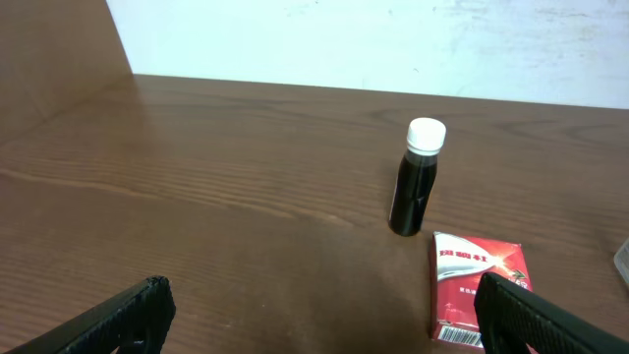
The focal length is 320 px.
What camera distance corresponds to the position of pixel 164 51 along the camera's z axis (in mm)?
636

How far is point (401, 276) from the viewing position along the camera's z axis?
27.9 centimetres

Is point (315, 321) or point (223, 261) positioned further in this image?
point (223, 261)

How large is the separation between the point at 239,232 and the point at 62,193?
0.759 feet

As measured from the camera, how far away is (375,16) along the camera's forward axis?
0.512 metres

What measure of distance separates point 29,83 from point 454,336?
656 millimetres

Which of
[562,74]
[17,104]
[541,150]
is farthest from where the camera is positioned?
[562,74]

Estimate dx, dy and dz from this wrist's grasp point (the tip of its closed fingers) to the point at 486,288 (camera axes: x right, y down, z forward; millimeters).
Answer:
(49, -2, -6)

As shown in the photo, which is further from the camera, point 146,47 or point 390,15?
point 146,47

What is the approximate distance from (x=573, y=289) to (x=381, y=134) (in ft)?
0.933

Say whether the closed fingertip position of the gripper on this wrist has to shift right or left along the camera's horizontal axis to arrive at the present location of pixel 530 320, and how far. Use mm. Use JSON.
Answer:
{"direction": "right", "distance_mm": 49}

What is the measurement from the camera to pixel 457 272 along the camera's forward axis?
0.803 feet

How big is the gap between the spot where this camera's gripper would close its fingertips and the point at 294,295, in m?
0.184

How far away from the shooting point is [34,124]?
0.503 m

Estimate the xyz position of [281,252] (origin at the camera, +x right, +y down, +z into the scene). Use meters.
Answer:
(-0.034, 0.070, 0.302)

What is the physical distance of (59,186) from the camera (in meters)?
0.383

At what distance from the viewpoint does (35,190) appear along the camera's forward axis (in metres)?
0.377

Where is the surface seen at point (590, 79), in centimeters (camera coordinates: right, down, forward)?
(43.7, -15.8, 50.6)

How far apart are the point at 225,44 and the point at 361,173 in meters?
0.390

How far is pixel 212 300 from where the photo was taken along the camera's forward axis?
0.264 m

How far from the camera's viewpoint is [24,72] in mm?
479

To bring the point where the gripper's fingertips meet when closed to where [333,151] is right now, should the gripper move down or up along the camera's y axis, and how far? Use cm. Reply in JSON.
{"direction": "up", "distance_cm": 6.9}

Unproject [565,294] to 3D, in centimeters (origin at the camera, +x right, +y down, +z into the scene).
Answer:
(20.8, 9.8, 26.4)

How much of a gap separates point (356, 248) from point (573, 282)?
188 millimetres

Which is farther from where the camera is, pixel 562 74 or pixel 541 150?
pixel 562 74

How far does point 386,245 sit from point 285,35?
42.5cm

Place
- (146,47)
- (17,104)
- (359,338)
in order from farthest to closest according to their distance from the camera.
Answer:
(146,47) → (17,104) → (359,338)
